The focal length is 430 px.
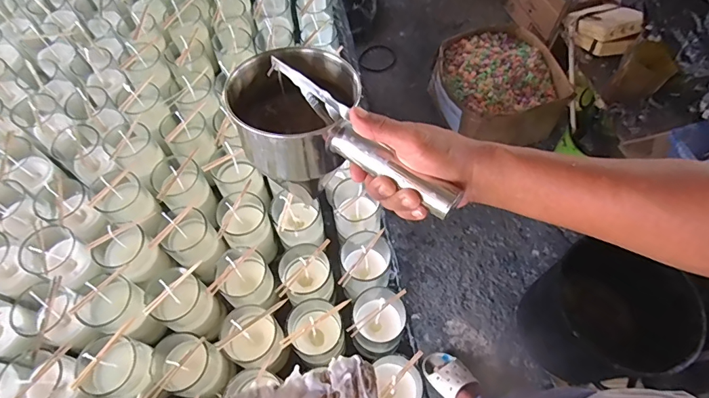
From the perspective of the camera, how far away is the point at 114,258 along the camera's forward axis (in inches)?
22.41

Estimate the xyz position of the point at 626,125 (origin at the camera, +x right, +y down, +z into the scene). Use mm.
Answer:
(813, -220, 1286)

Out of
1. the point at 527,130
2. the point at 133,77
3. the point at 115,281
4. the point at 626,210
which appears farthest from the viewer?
the point at 527,130

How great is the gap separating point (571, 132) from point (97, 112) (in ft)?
4.490

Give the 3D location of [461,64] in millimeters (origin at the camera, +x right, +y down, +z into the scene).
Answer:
(371, -467, 1494)

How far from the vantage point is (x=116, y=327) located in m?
0.540

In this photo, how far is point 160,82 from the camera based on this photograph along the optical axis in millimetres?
730

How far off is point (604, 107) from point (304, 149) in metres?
1.241

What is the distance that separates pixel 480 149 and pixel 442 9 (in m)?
1.801

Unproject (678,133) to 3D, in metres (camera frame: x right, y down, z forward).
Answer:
(0.843, -0.170, 1.119)

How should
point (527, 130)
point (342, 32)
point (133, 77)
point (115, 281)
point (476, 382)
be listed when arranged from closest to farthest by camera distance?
point (115, 281)
point (133, 77)
point (342, 32)
point (476, 382)
point (527, 130)

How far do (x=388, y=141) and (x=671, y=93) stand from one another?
1303mm

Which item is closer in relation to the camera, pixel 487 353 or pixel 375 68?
pixel 487 353

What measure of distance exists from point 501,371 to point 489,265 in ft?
1.037

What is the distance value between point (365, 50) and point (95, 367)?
5.172 feet

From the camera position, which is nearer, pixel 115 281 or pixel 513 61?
pixel 115 281

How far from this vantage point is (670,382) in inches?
37.85

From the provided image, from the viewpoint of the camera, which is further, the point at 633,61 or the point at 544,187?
the point at 633,61

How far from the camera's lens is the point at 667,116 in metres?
1.215

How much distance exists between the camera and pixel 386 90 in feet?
5.513

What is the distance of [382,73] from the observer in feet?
5.670

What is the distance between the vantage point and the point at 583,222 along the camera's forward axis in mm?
354

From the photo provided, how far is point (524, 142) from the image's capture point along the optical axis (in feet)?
4.769
